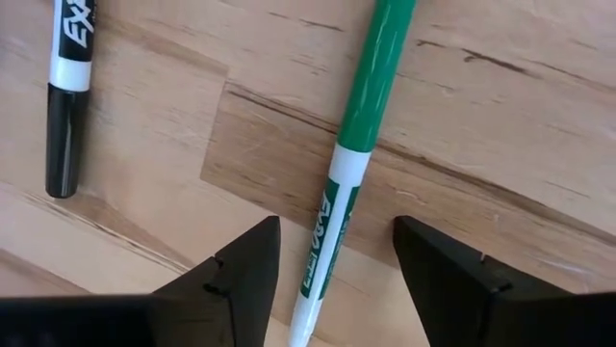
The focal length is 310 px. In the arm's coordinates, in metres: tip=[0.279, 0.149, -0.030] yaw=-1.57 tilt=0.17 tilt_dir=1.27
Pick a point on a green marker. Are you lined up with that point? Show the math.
Green marker: pixel (364, 115)
Where the gripper would land: (343, 227)
Offset right in the image: about 0.005 m
Offset up in the image: about 0.040 m
Image right, in the arm's axes = (cos(yaw), sin(yaw)) = (cos(-1.57), sin(-1.57)) = (0.001, -1.000)
Image up, in the arm's axes = (-sin(yaw), cos(yaw)) = (1.000, 0.001)
Move = offset right * image right + offset up * image up = 0.005 * (0.001, -1.000) + 0.040 * (1.000, 0.001) = (0.040, -0.005) m
Target = tip + move = (0.279, 0.149) + (0.040, -0.005) = (0.319, 0.144) m
Length of the move = sqrt(0.040^2 + (-0.005)^2) = 0.040 m
Lined up (within 0.02 m)? 0.040 >= 0.02, so no
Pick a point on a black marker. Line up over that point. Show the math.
Black marker: pixel (66, 92)
Where the gripper would land: (343, 227)
Offset right in the image: about -0.086 m
Offset up in the image: about 0.046 m
Image right, in the arm's axes = (cos(yaw), sin(yaw)) = (cos(-1.57), sin(-1.57)) = (0.001, -1.000)
Image up, in the arm's axes = (-sin(yaw), cos(yaw)) = (1.000, 0.001)
Move = offset right * image right + offset up * image up = -0.086 * (0.001, -1.000) + 0.046 * (1.000, 0.001) = (0.046, 0.086) m
Target = tip + move = (0.279, 0.149) + (0.046, 0.086) = (0.325, 0.235) m
Length of the move = sqrt(0.046^2 + 0.086^2) = 0.098 m
Lined up before the move (within 0.02 m)? 0.098 >= 0.02, so no
